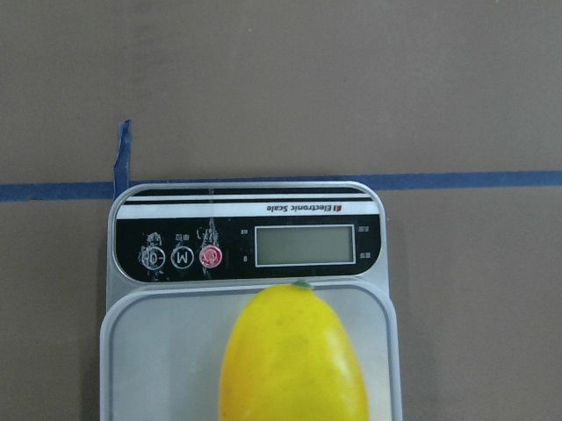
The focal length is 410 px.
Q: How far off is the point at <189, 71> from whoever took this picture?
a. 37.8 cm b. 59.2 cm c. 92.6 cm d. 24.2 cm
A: d.
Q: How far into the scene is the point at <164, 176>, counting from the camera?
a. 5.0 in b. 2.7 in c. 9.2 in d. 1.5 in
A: c.
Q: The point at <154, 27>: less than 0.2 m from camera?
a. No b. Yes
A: a.
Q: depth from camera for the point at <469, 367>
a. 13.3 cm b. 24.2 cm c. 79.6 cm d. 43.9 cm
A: b.
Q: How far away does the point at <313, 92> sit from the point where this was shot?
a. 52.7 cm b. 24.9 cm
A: b.
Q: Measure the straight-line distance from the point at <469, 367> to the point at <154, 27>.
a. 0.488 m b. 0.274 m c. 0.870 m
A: b.
